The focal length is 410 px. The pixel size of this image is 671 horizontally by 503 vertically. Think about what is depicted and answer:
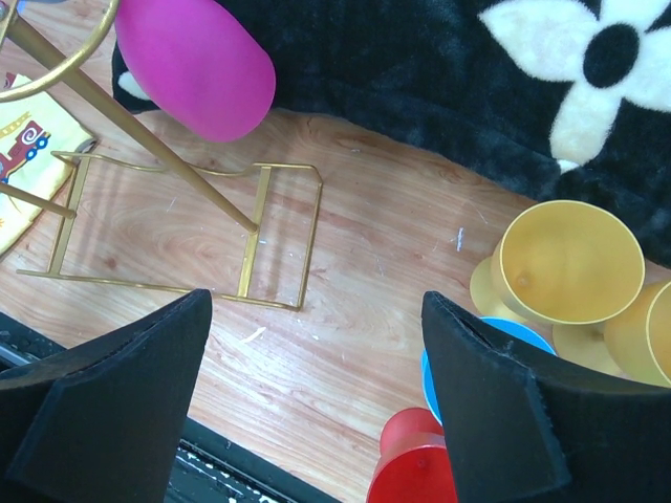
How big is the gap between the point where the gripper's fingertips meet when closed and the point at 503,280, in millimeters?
165

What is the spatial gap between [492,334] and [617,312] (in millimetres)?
199

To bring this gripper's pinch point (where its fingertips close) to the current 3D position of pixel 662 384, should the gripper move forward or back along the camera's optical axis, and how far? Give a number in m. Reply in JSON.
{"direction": "forward", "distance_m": 0.093}

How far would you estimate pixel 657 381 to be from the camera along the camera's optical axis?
24.5cm

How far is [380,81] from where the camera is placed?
328 millimetres

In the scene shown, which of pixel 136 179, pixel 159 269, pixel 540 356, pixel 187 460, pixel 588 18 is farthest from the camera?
pixel 136 179

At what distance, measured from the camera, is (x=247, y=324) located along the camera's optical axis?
45.9cm

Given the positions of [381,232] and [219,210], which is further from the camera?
[219,210]

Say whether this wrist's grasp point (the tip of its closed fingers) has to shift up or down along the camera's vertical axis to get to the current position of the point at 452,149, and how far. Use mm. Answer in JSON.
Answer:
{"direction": "up", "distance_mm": 102}

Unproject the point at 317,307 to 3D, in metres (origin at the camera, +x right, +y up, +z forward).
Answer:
(-0.017, -0.064, 0.449)

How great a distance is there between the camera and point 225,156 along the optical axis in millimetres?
508

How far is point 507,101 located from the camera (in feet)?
0.98

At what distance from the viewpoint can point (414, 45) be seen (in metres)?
0.30

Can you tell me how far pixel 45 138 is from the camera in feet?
1.82

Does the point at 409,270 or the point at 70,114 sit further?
the point at 70,114

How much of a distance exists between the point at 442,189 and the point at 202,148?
300mm

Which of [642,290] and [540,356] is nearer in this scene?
[540,356]

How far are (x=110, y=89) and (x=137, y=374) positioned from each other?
23.36 inches

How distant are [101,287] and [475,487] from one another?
517 mm

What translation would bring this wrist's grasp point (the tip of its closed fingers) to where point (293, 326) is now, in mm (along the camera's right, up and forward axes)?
(-37, -66, 300)

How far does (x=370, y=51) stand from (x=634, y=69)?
174 mm

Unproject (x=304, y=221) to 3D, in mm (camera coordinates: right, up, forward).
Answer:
(-32, 31, 472)

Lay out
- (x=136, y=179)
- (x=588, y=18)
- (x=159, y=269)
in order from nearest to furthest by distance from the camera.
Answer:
(x=588, y=18) < (x=159, y=269) < (x=136, y=179)

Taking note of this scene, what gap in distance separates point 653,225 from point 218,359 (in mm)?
419

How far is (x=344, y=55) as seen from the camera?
1.059ft

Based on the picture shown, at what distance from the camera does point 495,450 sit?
3.33 inches

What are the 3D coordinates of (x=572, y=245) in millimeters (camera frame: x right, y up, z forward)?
(185, 2, 311)
